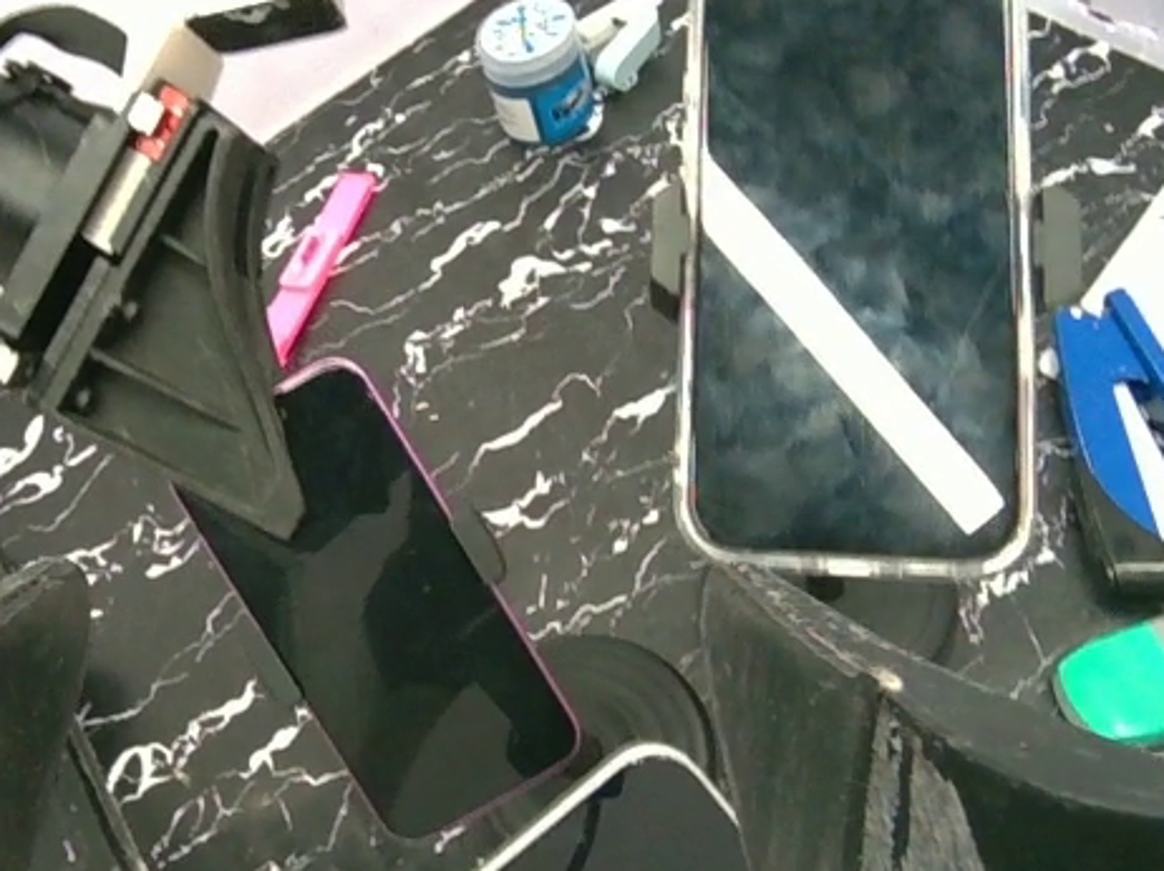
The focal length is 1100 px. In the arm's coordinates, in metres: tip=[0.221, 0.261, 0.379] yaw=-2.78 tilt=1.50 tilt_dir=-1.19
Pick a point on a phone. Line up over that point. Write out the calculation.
Phone: at (389, 628)
Spot straight below the gripper: (552, 810)
Offset right in the picture ≈ -0.058 m
Offset up in the picture ≈ 0.080 m
Picture right, in the arm's axes = (cos(yaw), sin(yaw)) = (cos(-2.78), sin(-2.78)) = (-0.935, -0.354)
Picture up, in the arm's axes = (-sin(yaw), cos(yaw)) = (0.354, -0.935)
Move = offset right × picture right + offset up × picture up = -0.058 × (-0.935, -0.354) + 0.080 × (0.354, -0.935) = (0.083, -0.054) m
New position = tip + move = (0.221, 0.261) + (0.083, -0.054) = (0.304, 0.207) m
Length of the move = √(0.083² + (-0.054)²) = 0.099 m
Lined up before moving (within 0.02 m)? 0.099 ≥ 0.02, so no
